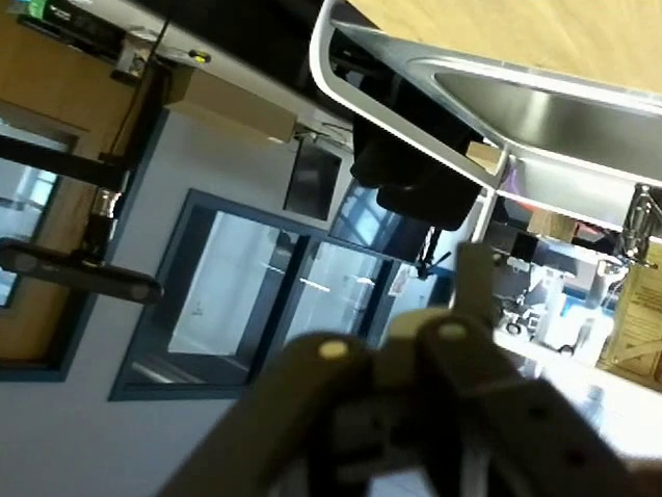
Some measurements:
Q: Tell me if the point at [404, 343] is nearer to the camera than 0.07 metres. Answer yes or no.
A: no
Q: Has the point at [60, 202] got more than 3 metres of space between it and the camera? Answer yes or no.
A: yes
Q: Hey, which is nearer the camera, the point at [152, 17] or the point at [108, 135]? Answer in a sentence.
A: It looks like the point at [152, 17] is nearer.
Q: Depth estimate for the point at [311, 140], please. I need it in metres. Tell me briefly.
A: Roughly 3.93 metres.
